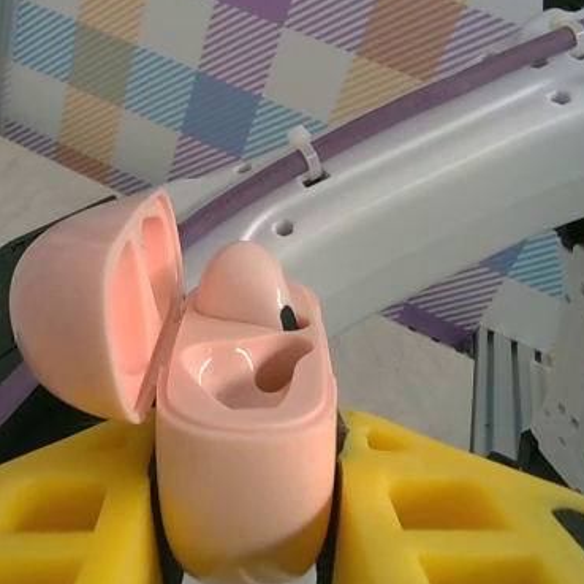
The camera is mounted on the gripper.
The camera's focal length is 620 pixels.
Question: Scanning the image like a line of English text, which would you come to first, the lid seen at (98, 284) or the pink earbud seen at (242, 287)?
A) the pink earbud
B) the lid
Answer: B)

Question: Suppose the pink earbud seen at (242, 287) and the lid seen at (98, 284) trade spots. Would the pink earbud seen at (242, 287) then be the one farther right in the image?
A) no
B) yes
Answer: A)

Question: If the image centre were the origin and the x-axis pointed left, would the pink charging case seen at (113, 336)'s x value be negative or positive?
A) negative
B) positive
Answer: B)

